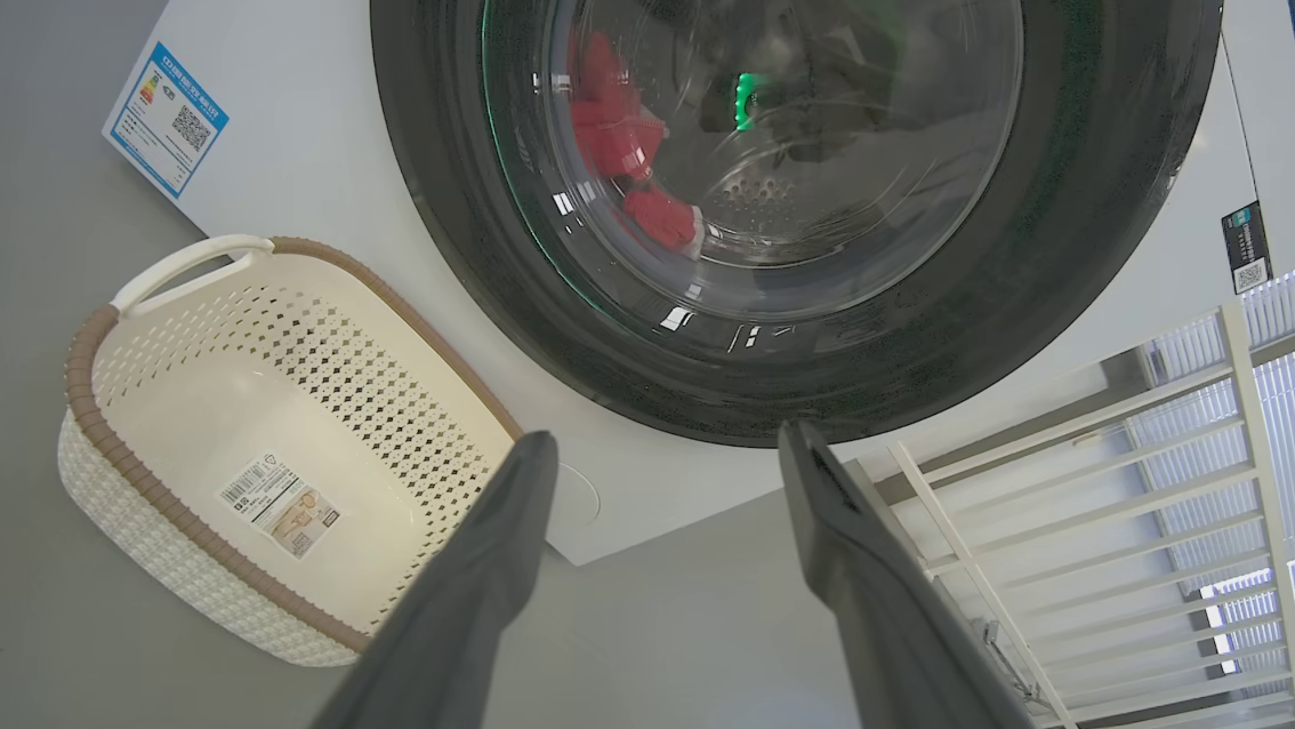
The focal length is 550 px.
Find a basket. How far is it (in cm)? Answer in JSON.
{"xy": [287, 432], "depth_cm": 43.7}
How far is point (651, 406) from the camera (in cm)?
40.4
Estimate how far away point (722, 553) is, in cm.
91.0
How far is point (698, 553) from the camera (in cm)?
85.3
